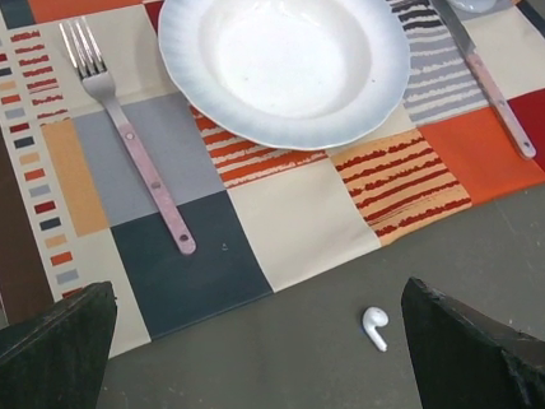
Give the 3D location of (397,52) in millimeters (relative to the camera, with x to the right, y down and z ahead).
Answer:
(105, -127, 429)

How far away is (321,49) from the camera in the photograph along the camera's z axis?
450 millimetres

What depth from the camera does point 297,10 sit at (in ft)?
1.50

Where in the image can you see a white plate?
(210, 0)

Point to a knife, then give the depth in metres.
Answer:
(483, 77), 0.485 metres

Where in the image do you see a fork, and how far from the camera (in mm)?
(139, 167), 374 mm

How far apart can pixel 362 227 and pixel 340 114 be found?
91 millimetres

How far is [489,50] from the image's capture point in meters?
0.50

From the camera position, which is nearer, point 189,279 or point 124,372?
point 124,372

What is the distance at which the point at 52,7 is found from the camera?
1.381 feet

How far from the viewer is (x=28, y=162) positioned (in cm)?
36.7

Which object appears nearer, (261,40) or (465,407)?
(465,407)

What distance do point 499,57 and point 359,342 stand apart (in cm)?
32.4

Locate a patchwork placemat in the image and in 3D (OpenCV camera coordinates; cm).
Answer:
[223, 255], at (-3.6, 3.8, 36.5)

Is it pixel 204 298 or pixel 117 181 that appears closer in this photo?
pixel 204 298

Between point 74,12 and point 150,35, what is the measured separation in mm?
67

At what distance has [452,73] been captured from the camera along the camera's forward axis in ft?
1.59

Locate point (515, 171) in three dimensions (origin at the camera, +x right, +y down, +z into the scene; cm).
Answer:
(21.3, -2.9, 44.5)

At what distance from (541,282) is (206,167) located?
0.943 feet

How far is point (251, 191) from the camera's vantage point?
15.38 inches

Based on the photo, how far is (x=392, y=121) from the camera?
44.4 centimetres
